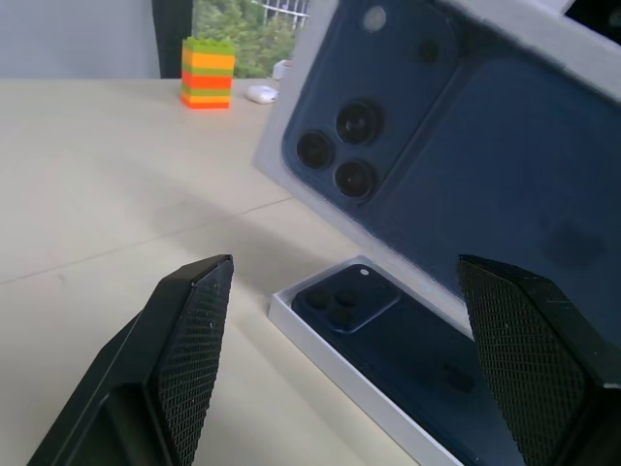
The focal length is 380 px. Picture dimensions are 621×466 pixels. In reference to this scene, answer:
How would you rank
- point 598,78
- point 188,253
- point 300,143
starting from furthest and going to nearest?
1. point 188,253
2. point 300,143
3. point 598,78

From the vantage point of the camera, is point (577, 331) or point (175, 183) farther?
point (175, 183)

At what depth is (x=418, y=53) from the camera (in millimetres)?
143

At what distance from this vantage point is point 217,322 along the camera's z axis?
0.091 meters

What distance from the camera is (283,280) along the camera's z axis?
261mm

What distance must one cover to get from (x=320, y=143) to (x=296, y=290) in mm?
97

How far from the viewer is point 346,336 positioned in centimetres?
21.3

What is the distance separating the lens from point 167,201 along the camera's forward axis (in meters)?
0.305

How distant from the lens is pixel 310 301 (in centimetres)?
22.7

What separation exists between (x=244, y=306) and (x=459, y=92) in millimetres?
165

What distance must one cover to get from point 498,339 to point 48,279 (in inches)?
9.20

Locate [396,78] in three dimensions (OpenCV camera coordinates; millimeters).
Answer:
(33, -63, 150)

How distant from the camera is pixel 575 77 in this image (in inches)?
4.73

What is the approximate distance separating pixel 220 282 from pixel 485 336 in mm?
64

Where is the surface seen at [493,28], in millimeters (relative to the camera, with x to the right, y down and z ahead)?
(61, -71, 128)

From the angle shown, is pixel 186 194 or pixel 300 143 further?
pixel 186 194

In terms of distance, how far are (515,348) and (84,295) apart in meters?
0.217

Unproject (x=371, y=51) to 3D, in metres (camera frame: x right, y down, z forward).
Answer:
(0.024, -0.074, 0.152)

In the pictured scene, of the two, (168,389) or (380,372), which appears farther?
(380,372)

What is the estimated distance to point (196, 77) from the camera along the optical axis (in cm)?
47.2

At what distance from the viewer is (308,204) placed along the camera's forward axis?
0.190 metres

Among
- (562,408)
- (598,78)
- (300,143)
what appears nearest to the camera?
(562,408)
